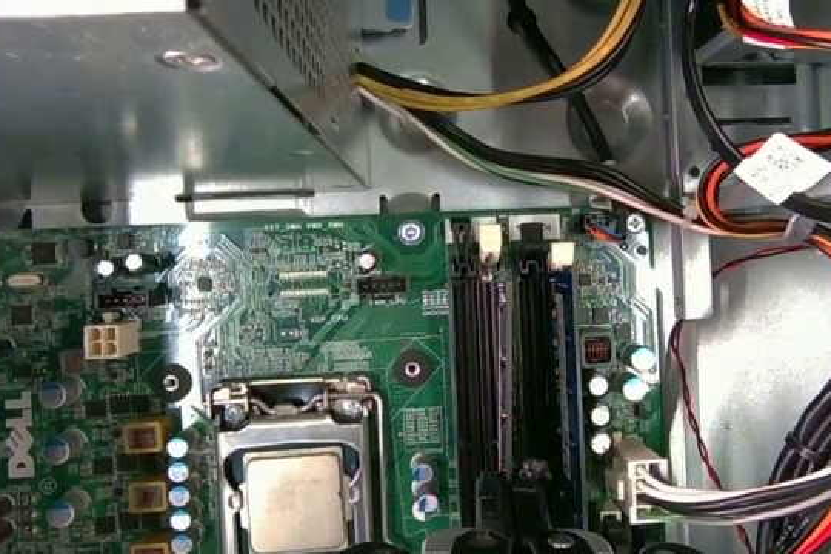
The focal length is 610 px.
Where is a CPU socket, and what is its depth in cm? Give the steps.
Location: (300, 465)
Opposite edges: (219, 488), (383, 475)
Size in the image = √((383 - 219)² + (488 - 475)²) = 165 px
True size ≈ 4.9 cm
Distance from the camera = focal length · true size / size in the image = 610 · 4.9 / 165 = 18.1 cm
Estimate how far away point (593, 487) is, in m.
0.19
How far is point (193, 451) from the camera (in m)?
0.18
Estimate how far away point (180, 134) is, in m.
0.10
